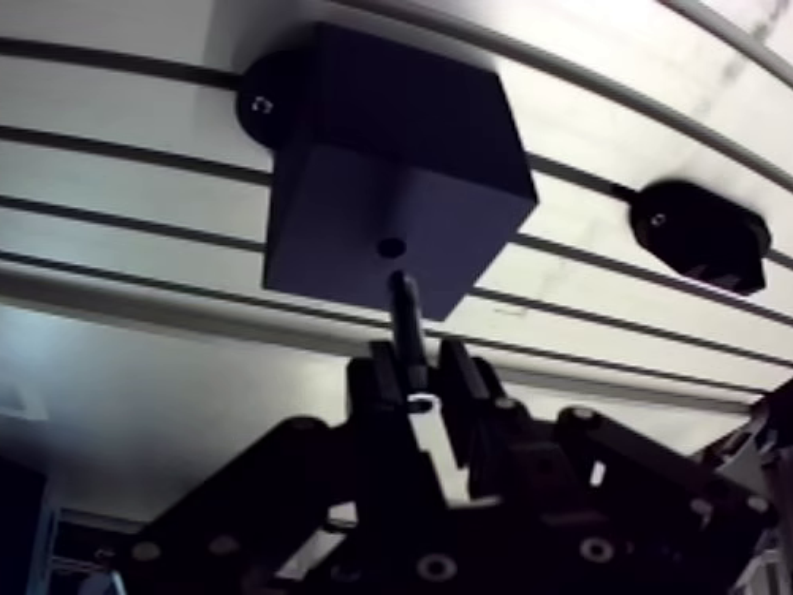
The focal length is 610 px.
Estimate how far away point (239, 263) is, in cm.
32.8
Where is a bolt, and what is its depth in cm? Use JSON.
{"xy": [405, 312], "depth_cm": 18.7}
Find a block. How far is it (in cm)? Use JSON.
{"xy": [393, 149], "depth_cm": 17.5}
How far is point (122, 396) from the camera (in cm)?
45.3
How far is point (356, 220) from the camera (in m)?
0.19
